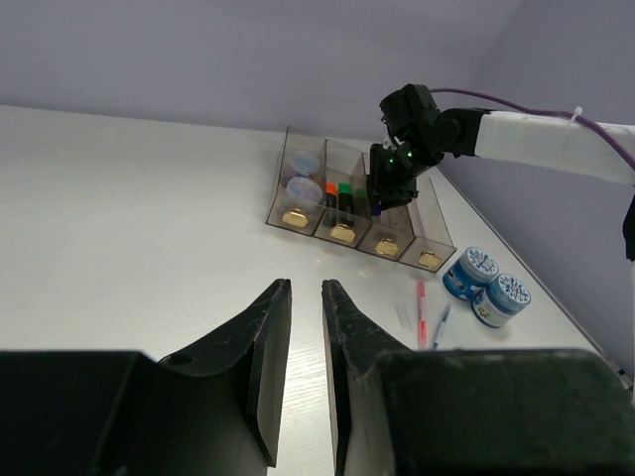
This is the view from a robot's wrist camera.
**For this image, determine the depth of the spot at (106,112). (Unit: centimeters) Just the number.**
66.0

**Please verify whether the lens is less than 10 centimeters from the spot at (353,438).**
yep

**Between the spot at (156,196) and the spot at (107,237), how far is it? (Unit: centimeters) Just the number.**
10.2

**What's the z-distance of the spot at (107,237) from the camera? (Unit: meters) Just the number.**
0.477

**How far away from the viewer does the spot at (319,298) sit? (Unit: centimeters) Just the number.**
54.1

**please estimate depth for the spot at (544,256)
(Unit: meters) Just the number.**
0.832

